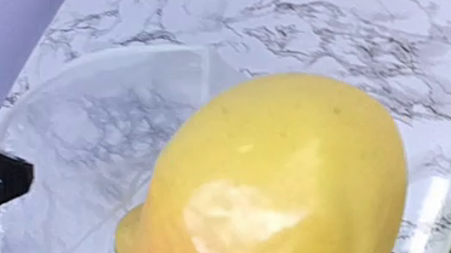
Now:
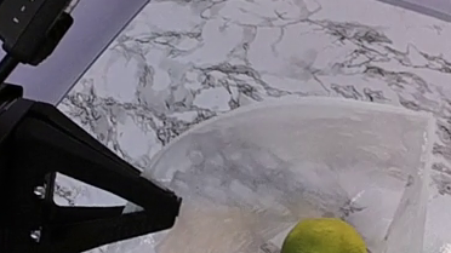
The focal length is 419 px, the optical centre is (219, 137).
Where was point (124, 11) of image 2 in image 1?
[50, 6]
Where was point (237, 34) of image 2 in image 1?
[150, 2]
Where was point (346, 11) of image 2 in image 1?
out of view
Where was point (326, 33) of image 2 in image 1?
out of view
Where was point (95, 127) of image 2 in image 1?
[33, 121]
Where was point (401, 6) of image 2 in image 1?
out of view
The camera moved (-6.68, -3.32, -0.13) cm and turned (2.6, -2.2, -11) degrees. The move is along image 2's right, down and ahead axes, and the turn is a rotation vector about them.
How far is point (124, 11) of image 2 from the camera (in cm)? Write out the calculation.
Match in image 1: (50, 6)
Lens distortion: too large to triangulate
Estimated depth ≈ 78.2 cm
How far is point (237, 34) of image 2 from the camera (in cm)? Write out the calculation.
Match in image 1: (150, 2)
Lens distortion: too large to triangulate
Estimated depth ≈ 60.2 cm
